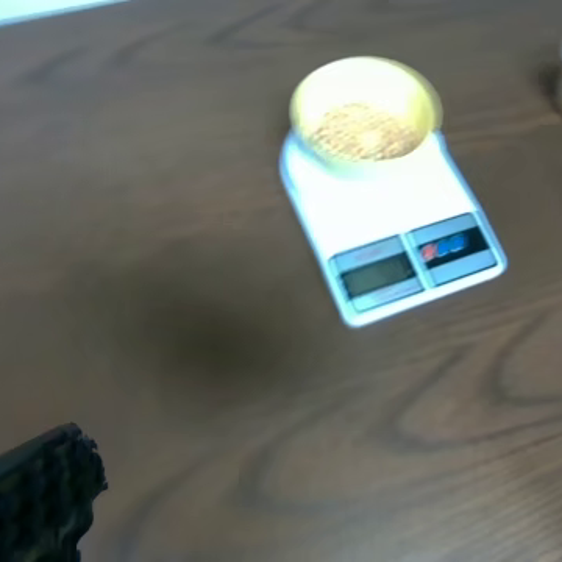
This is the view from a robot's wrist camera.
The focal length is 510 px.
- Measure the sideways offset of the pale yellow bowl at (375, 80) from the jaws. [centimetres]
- 2.8 cm right.
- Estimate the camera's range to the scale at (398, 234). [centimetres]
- 44.0 cm.
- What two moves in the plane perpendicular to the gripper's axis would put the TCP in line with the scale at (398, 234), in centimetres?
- 4.8 cm right / 8.5 cm down.
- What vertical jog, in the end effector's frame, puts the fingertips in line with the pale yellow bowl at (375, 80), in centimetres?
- 3.5 cm up.
